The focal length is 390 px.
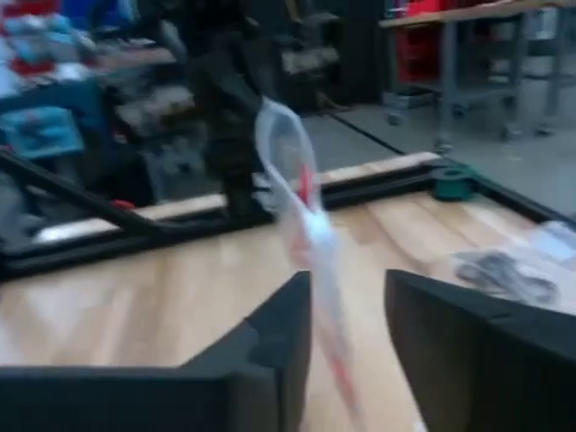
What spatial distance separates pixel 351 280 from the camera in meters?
0.44

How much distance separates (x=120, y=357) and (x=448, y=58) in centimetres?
312.6

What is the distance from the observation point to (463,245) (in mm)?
469

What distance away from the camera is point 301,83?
32.2cm

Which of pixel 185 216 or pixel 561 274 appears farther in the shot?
pixel 185 216

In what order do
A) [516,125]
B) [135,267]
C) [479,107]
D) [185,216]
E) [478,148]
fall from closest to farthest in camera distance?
[135,267] < [185,216] < [478,148] < [516,125] < [479,107]

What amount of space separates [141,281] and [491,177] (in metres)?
2.41

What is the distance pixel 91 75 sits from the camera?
7.775 ft

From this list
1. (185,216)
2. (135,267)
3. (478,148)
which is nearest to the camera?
(135,267)

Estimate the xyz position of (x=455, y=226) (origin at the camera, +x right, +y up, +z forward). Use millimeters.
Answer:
(226, -14, 511)

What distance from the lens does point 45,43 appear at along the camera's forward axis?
232.4 cm

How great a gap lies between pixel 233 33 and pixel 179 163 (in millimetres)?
2819

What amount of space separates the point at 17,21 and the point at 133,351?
2711 millimetres

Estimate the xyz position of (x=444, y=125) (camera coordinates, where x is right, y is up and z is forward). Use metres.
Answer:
(1.242, 0.718, 3.008)

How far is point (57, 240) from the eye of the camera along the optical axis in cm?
62.4

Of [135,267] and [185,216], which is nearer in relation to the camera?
[135,267]

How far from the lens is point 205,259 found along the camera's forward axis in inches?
21.16

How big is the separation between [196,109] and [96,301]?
0.32 metres

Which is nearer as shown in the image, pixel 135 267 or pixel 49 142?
pixel 135 267

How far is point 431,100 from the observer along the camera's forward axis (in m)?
4.09

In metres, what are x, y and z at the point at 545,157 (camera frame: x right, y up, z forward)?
(1.748, 0.396, 2.522)

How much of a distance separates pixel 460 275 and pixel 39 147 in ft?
8.57

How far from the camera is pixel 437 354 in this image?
0.08m
